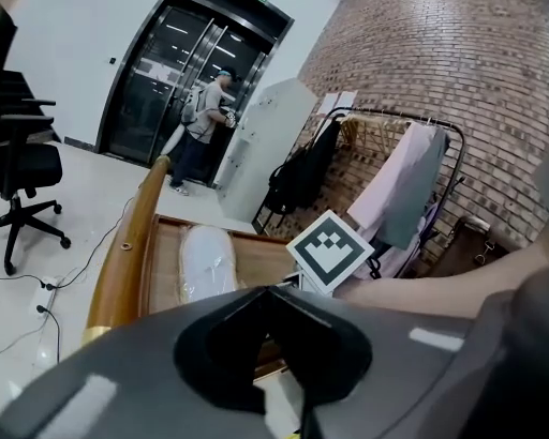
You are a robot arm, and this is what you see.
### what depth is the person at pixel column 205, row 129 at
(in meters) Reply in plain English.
Close to 1.7 meters.

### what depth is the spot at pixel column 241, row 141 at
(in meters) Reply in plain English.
Close to 2.2 meters.

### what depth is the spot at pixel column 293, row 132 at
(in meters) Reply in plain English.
Close to 1.8 meters.

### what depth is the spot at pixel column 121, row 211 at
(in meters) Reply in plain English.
Close to 1.2 meters.

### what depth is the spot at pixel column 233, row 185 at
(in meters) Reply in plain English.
Close to 2.0 meters.

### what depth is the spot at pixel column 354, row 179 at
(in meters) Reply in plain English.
Close to 1.2 meters.

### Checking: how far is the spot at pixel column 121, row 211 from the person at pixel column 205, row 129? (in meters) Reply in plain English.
approx 1.3 meters

